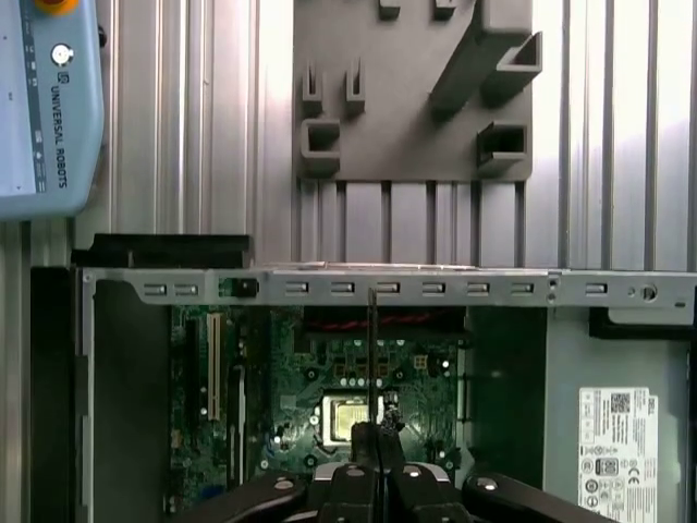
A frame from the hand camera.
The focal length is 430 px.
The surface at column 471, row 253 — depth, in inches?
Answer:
The surface at column 471, row 253 sits about 15.1 inches away.
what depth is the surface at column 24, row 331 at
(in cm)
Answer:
37.6 centimeters.
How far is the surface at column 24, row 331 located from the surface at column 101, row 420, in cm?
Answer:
Roughly 21.5 centimeters.
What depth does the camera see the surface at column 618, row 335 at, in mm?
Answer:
215 millimeters or so.
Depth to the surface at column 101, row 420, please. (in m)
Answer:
Approximately 0.227 meters.
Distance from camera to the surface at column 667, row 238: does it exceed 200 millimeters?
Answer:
Yes.
